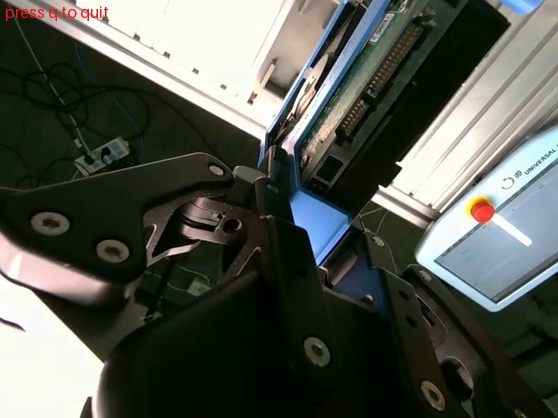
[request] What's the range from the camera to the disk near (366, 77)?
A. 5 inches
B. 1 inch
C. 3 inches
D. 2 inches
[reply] A.
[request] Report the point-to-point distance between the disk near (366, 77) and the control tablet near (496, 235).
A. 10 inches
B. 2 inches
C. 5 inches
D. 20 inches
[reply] D.
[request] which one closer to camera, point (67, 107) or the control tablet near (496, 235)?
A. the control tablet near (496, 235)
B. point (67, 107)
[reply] A.
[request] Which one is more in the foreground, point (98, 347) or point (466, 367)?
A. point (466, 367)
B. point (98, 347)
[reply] B.
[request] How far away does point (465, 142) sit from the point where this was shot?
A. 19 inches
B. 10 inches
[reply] A.
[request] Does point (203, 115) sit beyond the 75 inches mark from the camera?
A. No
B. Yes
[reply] A.
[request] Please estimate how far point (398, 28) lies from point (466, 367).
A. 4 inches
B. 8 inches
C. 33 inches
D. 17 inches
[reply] A.
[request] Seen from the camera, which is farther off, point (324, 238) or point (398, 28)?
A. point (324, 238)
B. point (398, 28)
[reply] A.
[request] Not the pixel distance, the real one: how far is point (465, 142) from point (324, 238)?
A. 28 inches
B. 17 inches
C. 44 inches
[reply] B.
